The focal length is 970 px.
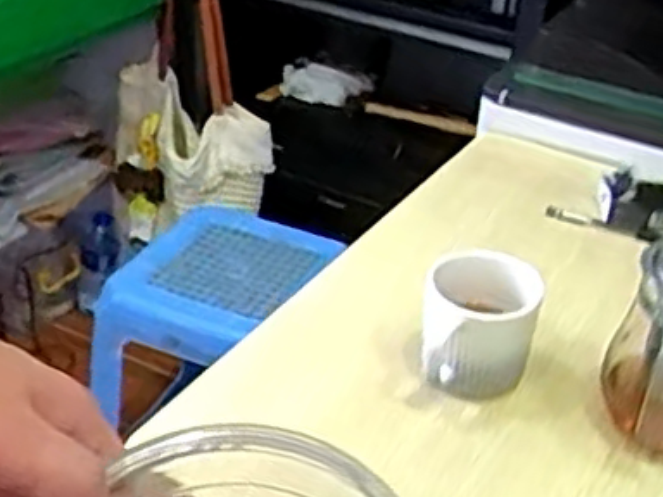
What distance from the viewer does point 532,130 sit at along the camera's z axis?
102.6 cm

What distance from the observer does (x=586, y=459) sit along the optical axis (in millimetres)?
622

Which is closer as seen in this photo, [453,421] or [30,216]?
[453,421]

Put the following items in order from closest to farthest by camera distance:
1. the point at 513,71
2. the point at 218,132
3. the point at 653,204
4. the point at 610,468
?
the point at 610,468 → the point at 653,204 → the point at 513,71 → the point at 218,132

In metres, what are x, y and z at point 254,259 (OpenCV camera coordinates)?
(-0.102, 0.015, 1.294)

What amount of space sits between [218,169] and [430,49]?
1.314 feet

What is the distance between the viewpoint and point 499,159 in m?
0.999

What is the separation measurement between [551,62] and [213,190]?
2.111 feet

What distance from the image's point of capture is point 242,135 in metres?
1.529

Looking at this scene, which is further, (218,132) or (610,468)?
(218,132)

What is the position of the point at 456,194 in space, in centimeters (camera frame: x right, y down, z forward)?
(12.1, -5.3, 93.8)

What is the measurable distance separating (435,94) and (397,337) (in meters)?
0.797

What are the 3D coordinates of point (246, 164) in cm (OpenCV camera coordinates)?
(-13.5, -13.2, 153.5)

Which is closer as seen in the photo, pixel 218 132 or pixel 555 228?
pixel 555 228

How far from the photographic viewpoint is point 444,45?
1.325 meters

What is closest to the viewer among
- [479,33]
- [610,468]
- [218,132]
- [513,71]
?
[610,468]

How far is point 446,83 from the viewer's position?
4.677 ft

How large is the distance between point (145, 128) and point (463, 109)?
1.648 feet

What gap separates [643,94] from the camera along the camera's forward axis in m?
1.024

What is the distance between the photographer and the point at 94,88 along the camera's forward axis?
1580mm

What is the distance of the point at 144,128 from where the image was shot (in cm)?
155.0

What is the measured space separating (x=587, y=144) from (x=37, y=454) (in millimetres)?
782

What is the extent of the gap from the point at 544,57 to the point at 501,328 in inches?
21.19
